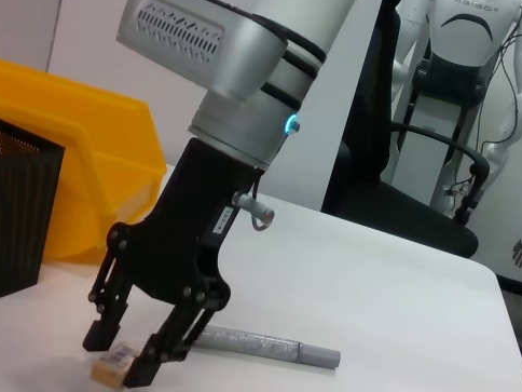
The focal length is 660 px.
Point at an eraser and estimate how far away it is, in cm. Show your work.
Location: (114, 365)
Opposite edges: (98, 357), (128, 370)
Size in pixels = sqrt((128 - 98)^2 + (370 - 357)^2) = 33 px
Actual size: about 2.0 cm
Distance from the camera = focal length * actual size / size in pixels = 660 * 2.0 / 33 = 40.0 cm
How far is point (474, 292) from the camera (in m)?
0.72
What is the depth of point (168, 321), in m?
0.39
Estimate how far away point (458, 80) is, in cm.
248.5
